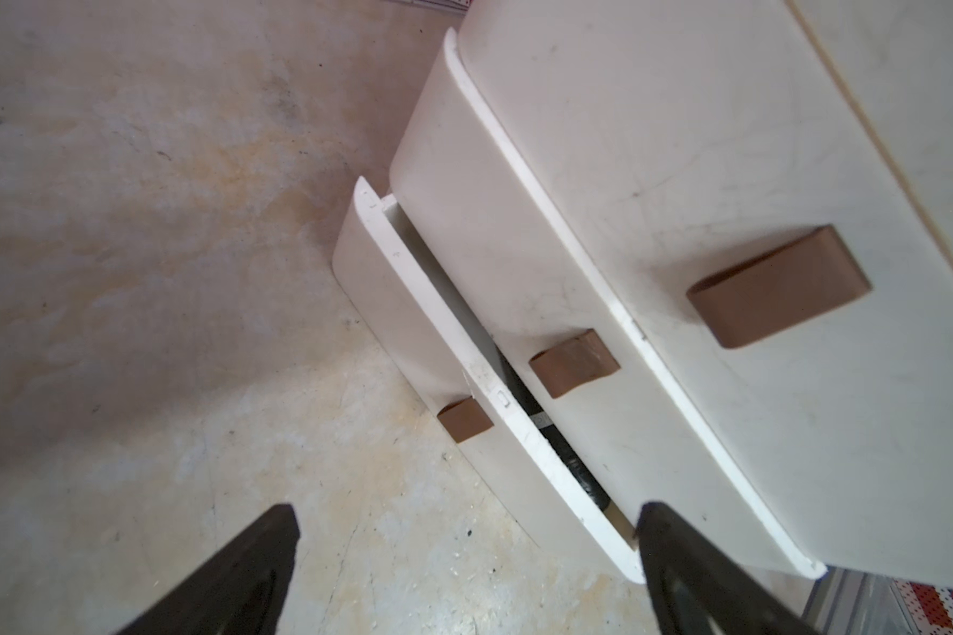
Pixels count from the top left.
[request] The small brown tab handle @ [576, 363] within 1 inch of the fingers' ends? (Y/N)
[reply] N
